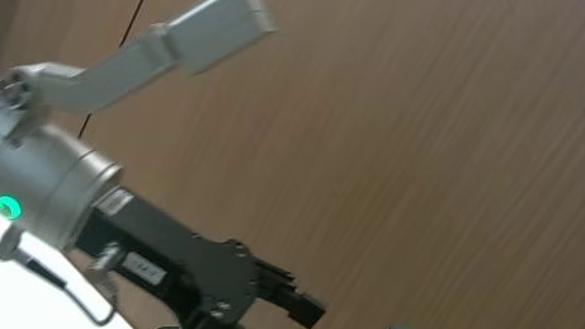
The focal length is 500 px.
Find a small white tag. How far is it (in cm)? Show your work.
Position in the image: (136, 263)
Opposite edges: (126, 258), (162, 279)
Apparent size = sqrt((162 - 126)^2 + (279 - 258)^2) = 42 px
True size ≈ 2.2 cm
Depth = focal length * true size / apparent size = 500 * 2.2 / 42 = 26.2 cm
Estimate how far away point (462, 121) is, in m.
0.44
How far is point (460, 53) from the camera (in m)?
0.44
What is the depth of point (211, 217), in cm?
58.2
